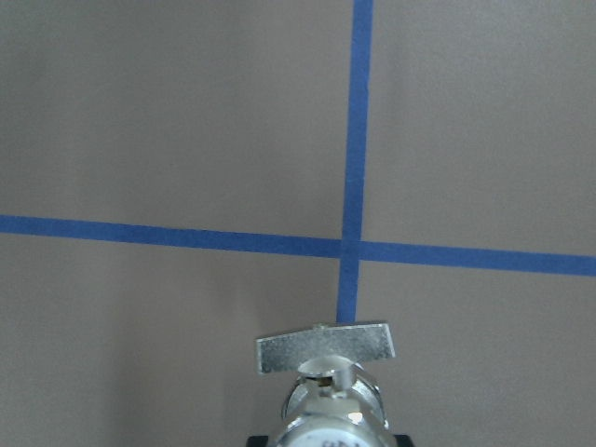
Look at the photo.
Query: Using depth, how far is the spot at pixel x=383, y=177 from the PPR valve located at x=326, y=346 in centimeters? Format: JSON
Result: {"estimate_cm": 9.7}
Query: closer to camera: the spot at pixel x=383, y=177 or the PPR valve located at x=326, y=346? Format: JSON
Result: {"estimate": "PPR valve located at x=326, y=346"}
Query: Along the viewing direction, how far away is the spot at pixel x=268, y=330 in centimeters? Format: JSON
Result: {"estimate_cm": 23.2}
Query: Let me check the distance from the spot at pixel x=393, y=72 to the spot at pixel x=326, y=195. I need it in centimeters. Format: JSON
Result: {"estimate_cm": 7.1}
